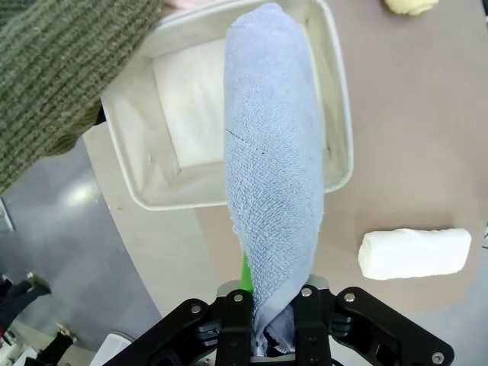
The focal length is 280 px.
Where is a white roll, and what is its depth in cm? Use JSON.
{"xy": [402, 253], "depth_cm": 39.7}
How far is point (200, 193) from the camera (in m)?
0.360
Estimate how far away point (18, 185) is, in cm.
182.6
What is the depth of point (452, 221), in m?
0.422
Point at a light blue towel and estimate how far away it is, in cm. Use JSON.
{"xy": [273, 120], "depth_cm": 13.3}
